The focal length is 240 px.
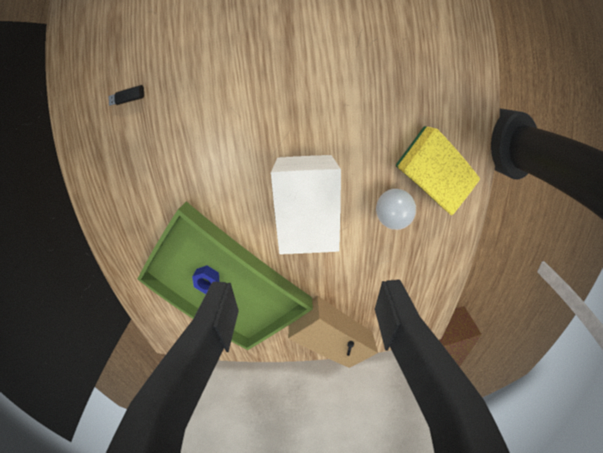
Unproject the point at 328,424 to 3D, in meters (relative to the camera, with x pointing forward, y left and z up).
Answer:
(0.415, -0.062, -0.449)

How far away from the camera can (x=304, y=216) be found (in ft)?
0.654

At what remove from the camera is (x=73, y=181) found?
233 millimetres

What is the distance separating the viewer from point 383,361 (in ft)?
1.803

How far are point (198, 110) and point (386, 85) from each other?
190mm

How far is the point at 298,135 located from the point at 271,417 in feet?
1.920

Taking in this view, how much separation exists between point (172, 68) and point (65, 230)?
0.432 m

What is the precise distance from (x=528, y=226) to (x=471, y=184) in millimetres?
1605

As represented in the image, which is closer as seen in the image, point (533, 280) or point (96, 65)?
point (96, 65)

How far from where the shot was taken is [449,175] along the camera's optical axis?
0.213 m

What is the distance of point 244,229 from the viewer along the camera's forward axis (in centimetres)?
27.1

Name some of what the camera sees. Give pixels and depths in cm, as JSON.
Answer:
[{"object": "ball", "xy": [395, 209], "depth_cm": 21.8}, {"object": "nut", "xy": [204, 273], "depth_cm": 27.7}, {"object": "block", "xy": [306, 204], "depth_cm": 19.4}, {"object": "box", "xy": [332, 334], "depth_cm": 29.5}, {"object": "sponge", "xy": [438, 169], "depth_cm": 21.0}, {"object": "bolt", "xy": [350, 345], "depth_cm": 29.6}]

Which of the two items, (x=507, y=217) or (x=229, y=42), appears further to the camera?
(x=507, y=217)

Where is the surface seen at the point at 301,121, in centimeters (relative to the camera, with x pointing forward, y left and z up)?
(21.7, 0.0, 10.1)

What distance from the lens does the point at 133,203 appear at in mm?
253

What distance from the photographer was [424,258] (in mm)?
294

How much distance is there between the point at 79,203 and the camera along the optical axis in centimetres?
24.9

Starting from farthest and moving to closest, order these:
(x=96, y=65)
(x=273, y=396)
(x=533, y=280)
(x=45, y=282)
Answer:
(x=533, y=280), (x=273, y=396), (x=45, y=282), (x=96, y=65)
